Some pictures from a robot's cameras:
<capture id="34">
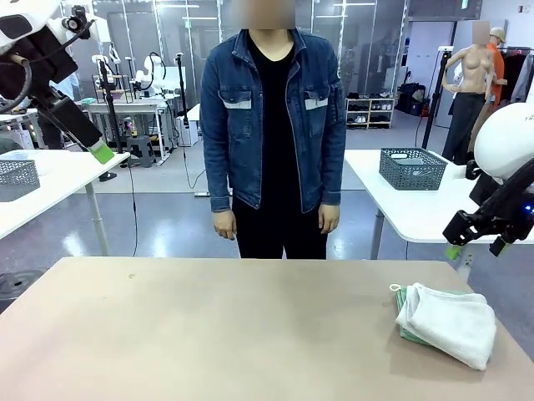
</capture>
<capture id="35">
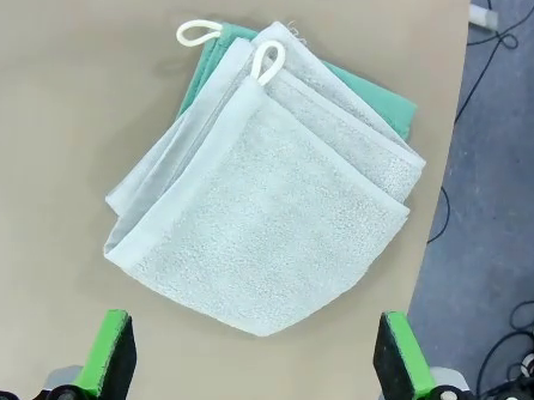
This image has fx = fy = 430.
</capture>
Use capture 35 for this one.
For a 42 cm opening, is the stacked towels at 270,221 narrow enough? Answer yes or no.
yes
